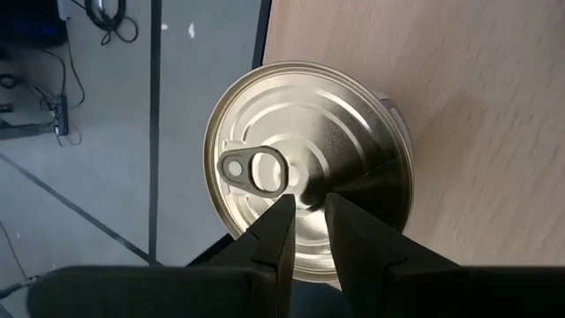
From where the picture was taken, pixel (354,123) is about 0.104 m away.
Measured point to point, pixel (354,123) and pixel (534,273) are 0.074 m apart.
The nearer to the camera, of pixel (480,97) and pixel (534,273), is pixel (534,273).
A straight line from pixel (478,152) to pixel (480,109) would be 0.021 m long.
Relative to the camera, pixel (478,152) sits at a depth of 0.138 m.
